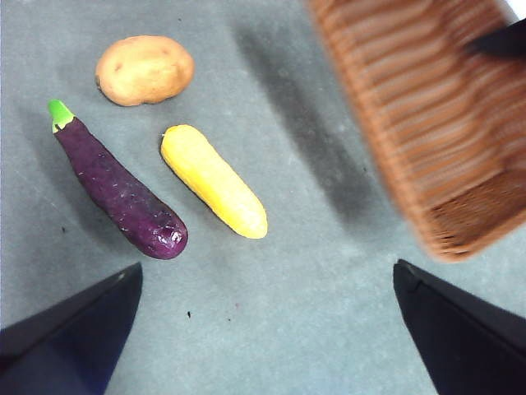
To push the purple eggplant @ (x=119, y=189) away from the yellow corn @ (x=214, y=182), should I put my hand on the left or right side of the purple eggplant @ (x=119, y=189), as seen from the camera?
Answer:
Right
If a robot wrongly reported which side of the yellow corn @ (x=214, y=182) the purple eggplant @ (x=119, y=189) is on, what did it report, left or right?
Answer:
Right
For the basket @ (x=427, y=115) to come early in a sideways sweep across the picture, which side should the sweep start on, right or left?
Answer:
Right
